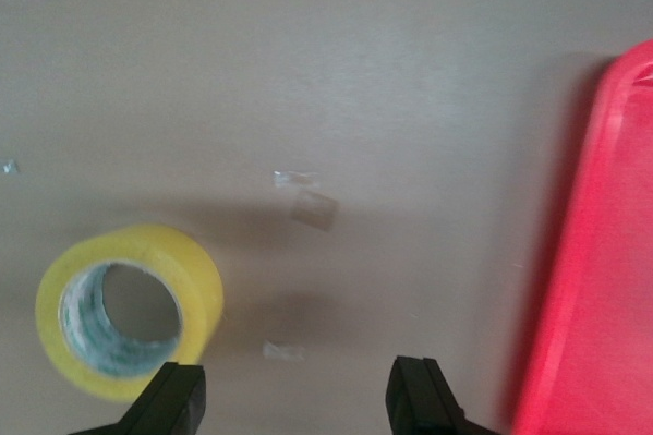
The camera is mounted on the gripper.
Query: In a left-right flipped copy of this image, is the gripper to the left or right of the tape?
Result: Left.
Query: After a quarter turn to the left, which edge would the tape be closer to, the top or bottom?
Result: Bottom.
